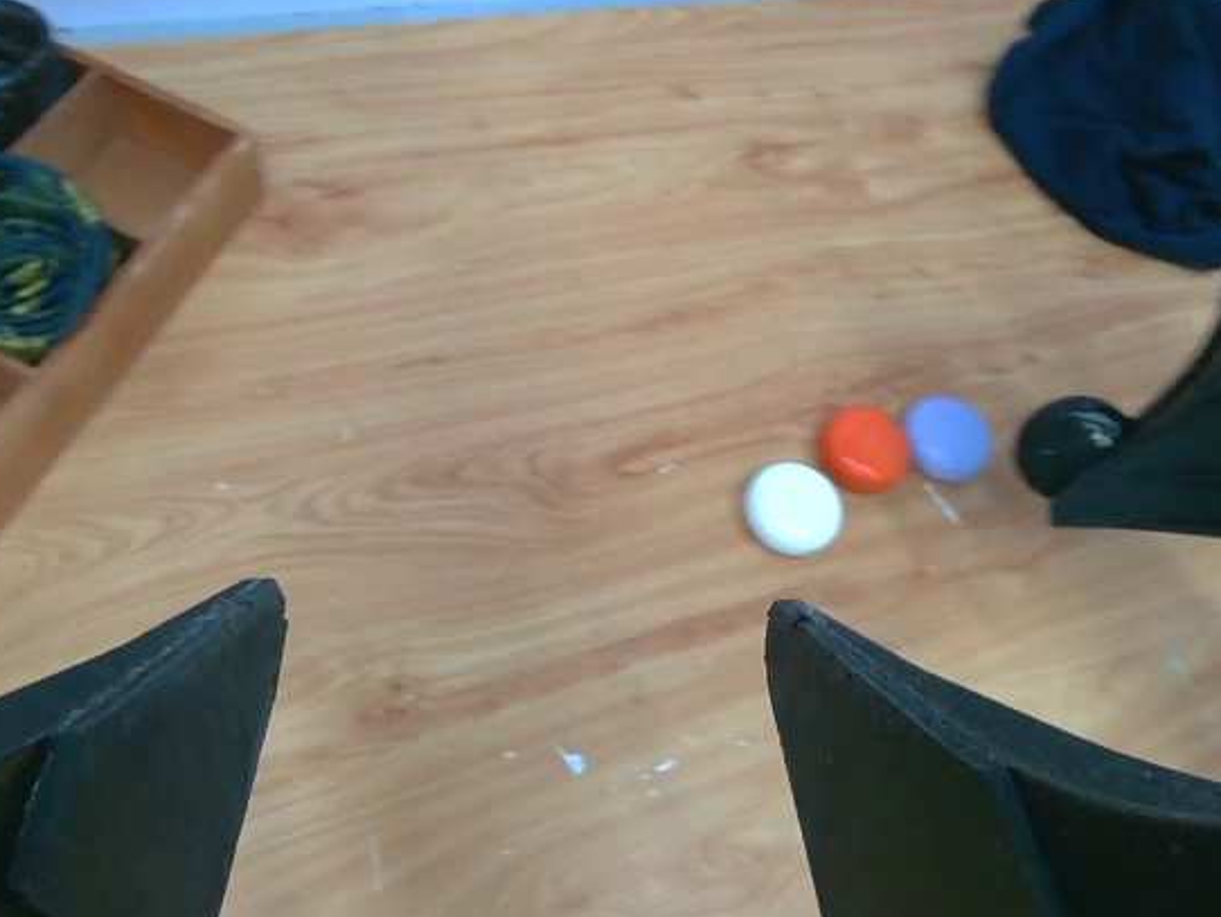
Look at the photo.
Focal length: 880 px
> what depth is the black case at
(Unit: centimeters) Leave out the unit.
38.1
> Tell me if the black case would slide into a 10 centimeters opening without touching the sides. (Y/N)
Y
